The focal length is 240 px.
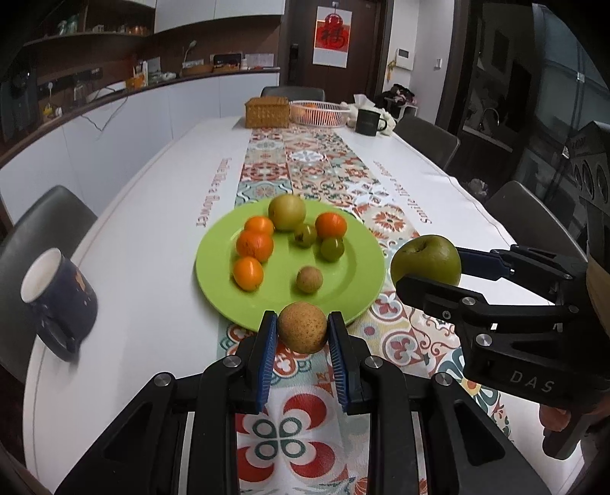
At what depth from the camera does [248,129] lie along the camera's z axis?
28.68 inches

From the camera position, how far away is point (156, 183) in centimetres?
42.1

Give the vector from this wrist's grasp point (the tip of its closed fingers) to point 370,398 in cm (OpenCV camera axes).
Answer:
(2.4, 1.4, -6.2)

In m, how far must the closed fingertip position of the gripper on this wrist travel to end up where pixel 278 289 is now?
0.12

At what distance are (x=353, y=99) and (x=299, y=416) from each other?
2.54m

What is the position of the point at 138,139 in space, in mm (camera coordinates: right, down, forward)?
(-988, -722, 1016)

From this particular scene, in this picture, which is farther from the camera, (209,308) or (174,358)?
(209,308)

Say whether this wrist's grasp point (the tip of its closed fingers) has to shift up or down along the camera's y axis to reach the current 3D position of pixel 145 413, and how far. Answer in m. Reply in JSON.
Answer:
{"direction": "down", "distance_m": 0.017}

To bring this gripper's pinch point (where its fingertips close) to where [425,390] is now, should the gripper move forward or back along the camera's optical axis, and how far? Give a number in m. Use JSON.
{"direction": "back", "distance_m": 0.064}

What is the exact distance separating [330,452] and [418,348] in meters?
0.13

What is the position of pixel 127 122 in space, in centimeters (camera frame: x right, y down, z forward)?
(-97.7, -76.7, 86.4)

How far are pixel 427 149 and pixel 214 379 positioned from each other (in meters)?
0.91

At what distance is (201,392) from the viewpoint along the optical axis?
6.3 centimetres

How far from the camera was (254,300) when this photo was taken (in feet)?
0.75

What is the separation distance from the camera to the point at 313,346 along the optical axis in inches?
4.33

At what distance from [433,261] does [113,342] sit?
0.30 meters

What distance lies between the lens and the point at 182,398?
6.4 cm

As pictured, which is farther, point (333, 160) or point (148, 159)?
point (148, 159)

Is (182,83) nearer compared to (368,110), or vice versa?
(368,110)

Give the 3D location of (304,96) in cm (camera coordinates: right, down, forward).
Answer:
(1.3, -89.5, 107.0)

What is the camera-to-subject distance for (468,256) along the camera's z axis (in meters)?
0.14

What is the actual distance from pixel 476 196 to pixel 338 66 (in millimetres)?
1812

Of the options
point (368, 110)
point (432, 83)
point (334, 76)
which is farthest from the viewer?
point (334, 76)

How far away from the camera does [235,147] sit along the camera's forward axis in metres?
0.57

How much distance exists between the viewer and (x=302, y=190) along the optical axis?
41.2cm

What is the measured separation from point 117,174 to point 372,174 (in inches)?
48.18

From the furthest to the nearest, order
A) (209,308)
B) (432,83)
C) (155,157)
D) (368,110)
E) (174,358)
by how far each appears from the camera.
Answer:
1. (432,83)
2. (368,110)
3. (155,157)
4. (209,308)
5. (174,358)
